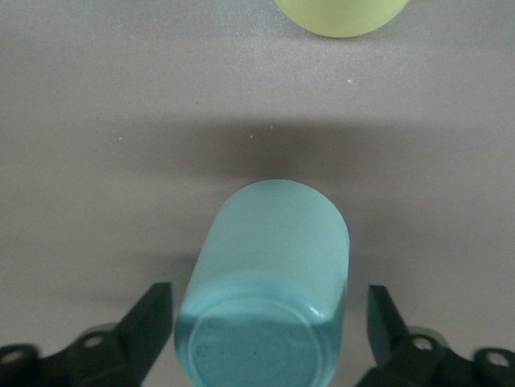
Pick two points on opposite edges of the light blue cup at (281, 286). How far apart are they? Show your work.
Real span ≈ 5.4 cm
Endpoints: (192, 278), (344, 293)
Span in the image = √((344 - 192)² + (293 - 278)²) = 153 px
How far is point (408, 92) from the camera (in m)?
0.174
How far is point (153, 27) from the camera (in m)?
0.172
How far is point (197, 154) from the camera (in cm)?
18.5
